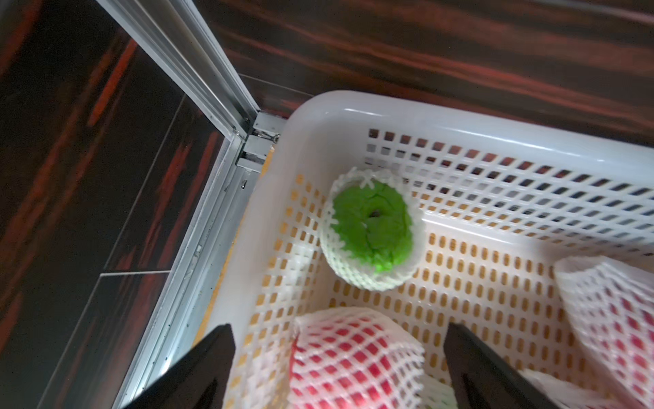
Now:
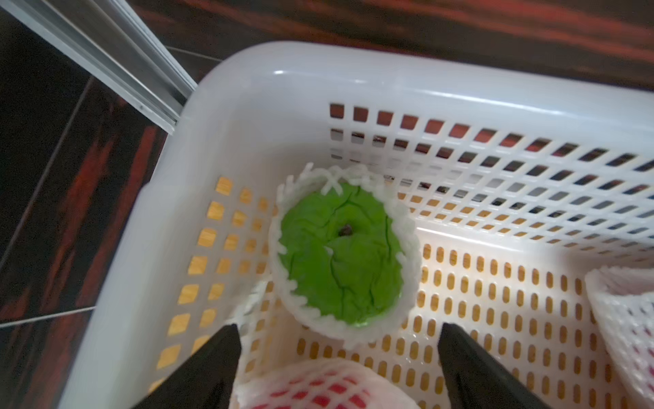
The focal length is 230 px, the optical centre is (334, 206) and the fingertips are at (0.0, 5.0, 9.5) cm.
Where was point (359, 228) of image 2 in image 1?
[384, 212]
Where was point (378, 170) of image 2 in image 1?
[398, 173]
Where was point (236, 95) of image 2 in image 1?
[313, 122]
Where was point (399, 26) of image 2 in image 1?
[417, 77]
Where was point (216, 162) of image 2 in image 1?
[298, 163]
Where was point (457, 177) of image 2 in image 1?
[455, 181]
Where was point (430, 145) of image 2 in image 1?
[435, 158]
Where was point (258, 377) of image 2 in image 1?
[309, 313]
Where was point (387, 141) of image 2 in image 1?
[406, 154]
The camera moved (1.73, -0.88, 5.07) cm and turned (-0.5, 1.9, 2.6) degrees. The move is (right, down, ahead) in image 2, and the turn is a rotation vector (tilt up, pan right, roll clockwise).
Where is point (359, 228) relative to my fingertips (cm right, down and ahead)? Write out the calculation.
In image 1: (384, 212)
Lens distortion: small
Corrected for the turn = (384, 212) rotated by (0.5, -1.9, -2.6) degrees = (376, 208)
Shift in y = 208 − 228 = -20 px
Pixels from centre = 208 − 206 = 2 px
Depth = (focal length × move down − pixels from centre × move ahead) / shift = (230 × (-0.88) − 2 × 5.07) / (-20) = (-202.4 − 10.14) / (-20) = -212.54 / (-20) = 10.6 cm
Right of the camera = (x − centre x) × depth / focal length = (359 − 334) × 10.6 / 230 = 1.2 cm
Down from the camera = (y − centre y) × depth / focal length = (228 − 206) × 10.6 / 230 = 1.0 cm
From the fingertips = (right, down, depth) − fingertips = (1.2, 1.0, 10.6) − (0.0, 5.0, 9.5) = (1.2, -4.0, 1.1) cm
Between the fingers? no
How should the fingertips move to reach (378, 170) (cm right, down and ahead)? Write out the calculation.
In image 1: (398, 173)
Lens distortion: small
Corrected for the turn = (398, 173) rotated by (0.5, -1.9, -2.6) degrees = (388, 169)
Shift in x = 388 − 378 = 10 px
Pixels from centre = 388 − 334 = 54 px
Depth = (focal length × move right − pixels from centre × move ahead) / shift = (230 × 1.73 − 54 × 5.07) / 10 = (397.9 − 273.78) / 10 = 124.12 / 10 = 12.4 cm
Right of the camera = (x − centre x) × depth / focal length = (378 − 334) × 12.4 / 230 = 2.4 cm
Down from the camera = (y − centre y) × depth / focal length = (170 − 206) × 12.4 / 230 = -1.9 cm
From the fingertips = (right, down, depth) − fingertips = (2.4, -1.9, 12.4) − (0.0, 5.0, 9.5) = (2.4, -6.9, 2.9) cm
Between the fingers? no
